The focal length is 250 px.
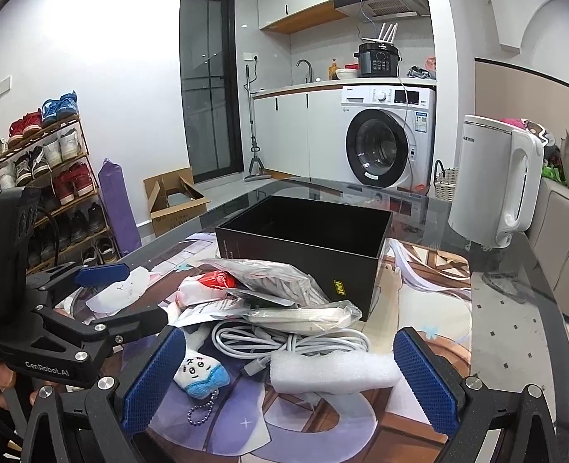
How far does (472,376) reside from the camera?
5.8cm

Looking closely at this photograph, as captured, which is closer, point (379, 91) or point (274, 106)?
point (379, 91)

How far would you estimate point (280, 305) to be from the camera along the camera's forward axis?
0.604 feet

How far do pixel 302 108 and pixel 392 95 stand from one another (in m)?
0.855

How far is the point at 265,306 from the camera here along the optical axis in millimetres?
191

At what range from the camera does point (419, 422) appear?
0.416ft

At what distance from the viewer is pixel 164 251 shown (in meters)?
0.391

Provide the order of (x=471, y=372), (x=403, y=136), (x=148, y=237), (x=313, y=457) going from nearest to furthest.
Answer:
(x=313, y=457) < (x=471, y=372) < (x=403, y=136) < (x=148, y=237)

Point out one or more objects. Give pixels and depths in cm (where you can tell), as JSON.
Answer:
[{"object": "shoe rack", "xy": [43, 180]}, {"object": "coiled white cable", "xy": [290, 338]}, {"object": "white kettle", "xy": [497, 184], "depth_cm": 30.8}, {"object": "open black box", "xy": [311, 237]}, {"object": "washing machine", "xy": [389, 147], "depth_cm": 144.9}, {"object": "white plush toy", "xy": [200, 372], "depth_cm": 16.4}]

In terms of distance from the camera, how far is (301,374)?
0.148 meters

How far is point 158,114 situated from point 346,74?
4.141 feet

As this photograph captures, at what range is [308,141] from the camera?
197.8cm

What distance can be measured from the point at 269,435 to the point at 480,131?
0.491 metres

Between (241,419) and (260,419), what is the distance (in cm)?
1.4

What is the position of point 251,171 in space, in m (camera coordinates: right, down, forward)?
(-0.338, -0.620, 2.562)

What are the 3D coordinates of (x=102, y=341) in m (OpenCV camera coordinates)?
(-0.103, 0.058, 0.105)

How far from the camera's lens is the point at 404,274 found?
29.6cm

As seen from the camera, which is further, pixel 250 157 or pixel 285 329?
pixel 250 157
